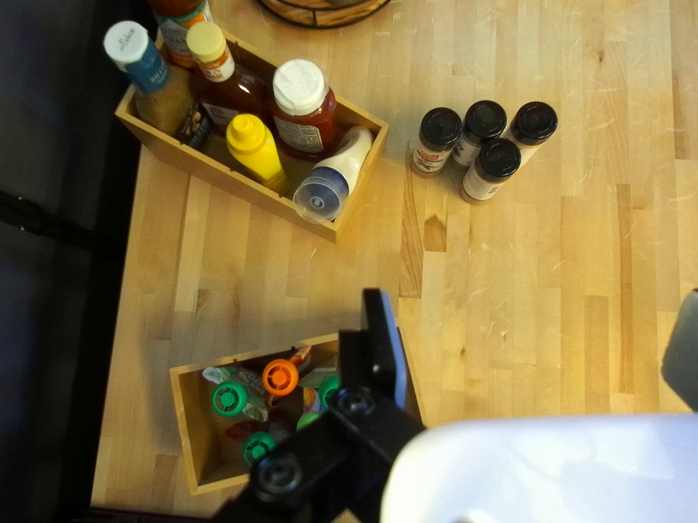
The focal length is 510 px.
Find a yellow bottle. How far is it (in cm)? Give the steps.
Position in the image: (249, 137)
Edges: (246, 166), (274, 141)
Apparent span = sqrt((274 - 246)^2 + (166 - 141)^2) = 38 px
Actual span ≈ 4.0 cm
Depth = focal length * actual span / apparent span = 510 * 4.0 / 38 = 53.7 cm
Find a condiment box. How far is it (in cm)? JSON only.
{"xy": [210, 164], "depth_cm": 57.2}
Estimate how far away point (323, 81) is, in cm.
52.3
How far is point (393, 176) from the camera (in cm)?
66.0
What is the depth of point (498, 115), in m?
0.553
